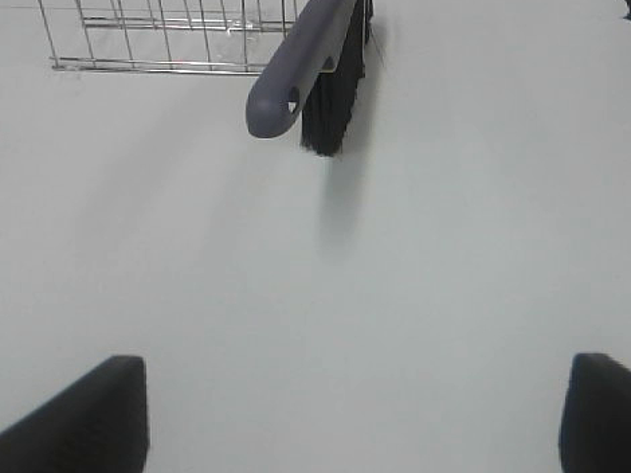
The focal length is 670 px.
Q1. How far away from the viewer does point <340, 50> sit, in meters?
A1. 0.523 m

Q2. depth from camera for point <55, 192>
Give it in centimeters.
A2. 52.7 cm

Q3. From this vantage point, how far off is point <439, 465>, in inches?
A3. 14.5 in

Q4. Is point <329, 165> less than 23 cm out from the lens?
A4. no

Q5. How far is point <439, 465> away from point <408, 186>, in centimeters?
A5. 22.6 cm

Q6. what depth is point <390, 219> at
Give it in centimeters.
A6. 49.8 cm

